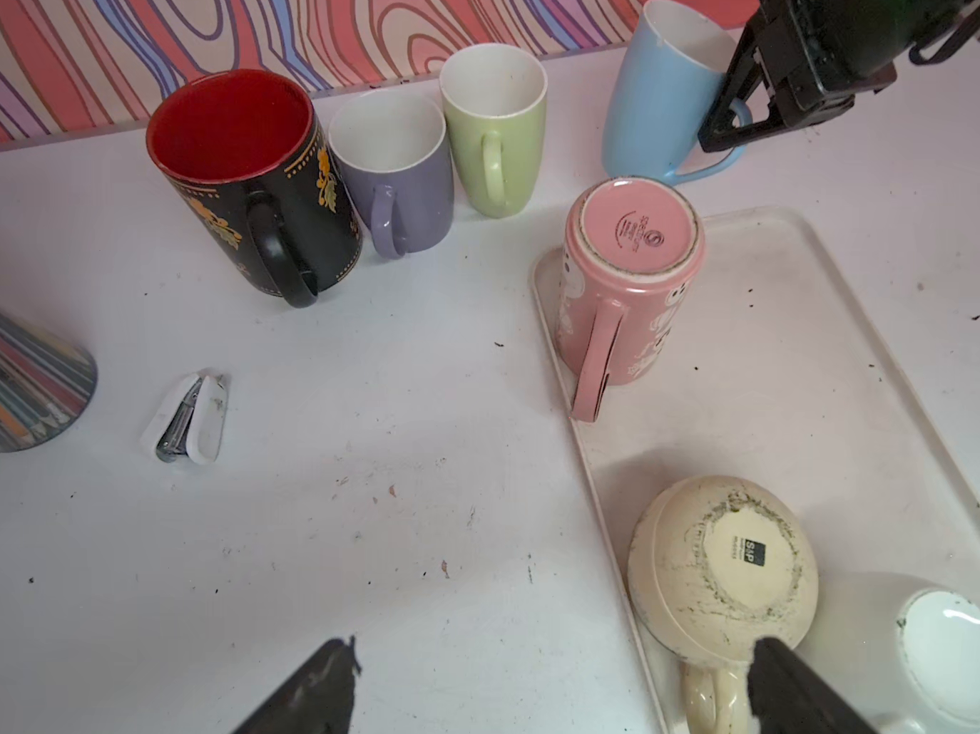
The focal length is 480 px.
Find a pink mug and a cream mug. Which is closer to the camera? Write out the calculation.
Pink mug: pixel (635, 234), depth ≈ 29.1 cm
Cream mug: pixel (721, 558), depth ≈ 24.0 cm
Comparison: 24.0 < 29.1
Answer: cream mug
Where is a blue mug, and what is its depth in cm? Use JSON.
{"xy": [678, 53], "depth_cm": 31.0}
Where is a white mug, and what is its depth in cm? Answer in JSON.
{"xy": [901, 644], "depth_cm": 21.6}
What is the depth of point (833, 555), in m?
0.332
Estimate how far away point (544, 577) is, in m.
0.318
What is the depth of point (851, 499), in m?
0.349
